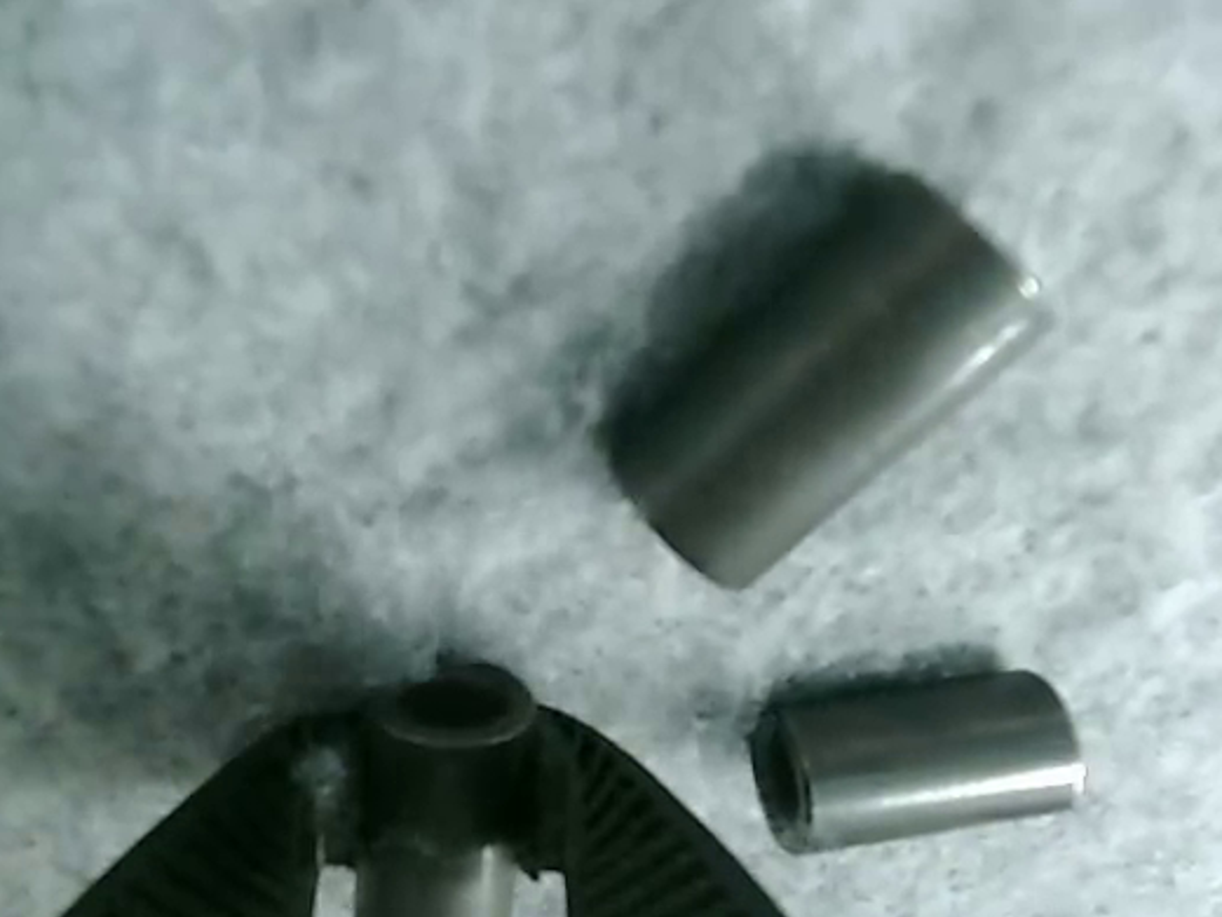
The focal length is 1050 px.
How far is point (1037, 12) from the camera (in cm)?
8.3
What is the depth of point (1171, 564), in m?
0.126
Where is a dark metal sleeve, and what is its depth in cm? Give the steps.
Pixel: (876, 765)
Edge pixels: (759, 784), (1073, 732)
Size in pixels = √((1073 - 759)² + (784 - 732)²) = 318 px
True size ≈ 3.6 cm
Depth = focal length × true size / size in pixels = 1050 × 3.6 / 318 = 11.9 cm
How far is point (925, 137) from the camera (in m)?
0.087
